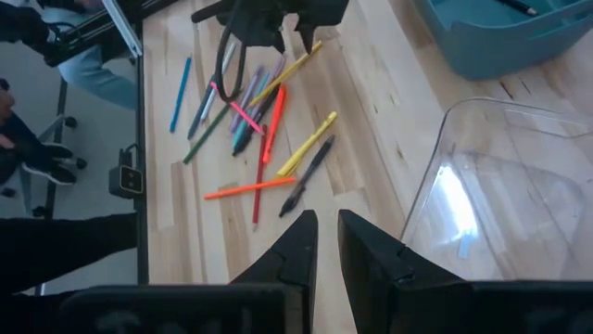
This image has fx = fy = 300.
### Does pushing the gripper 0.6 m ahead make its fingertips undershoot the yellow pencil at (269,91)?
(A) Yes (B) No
B

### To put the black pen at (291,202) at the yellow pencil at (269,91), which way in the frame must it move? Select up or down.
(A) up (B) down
A

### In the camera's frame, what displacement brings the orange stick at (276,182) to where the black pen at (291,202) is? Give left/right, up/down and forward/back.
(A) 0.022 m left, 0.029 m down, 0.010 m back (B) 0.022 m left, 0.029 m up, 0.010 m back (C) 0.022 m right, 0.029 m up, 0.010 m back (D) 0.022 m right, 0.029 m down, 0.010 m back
D

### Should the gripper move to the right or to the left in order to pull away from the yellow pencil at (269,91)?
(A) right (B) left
A

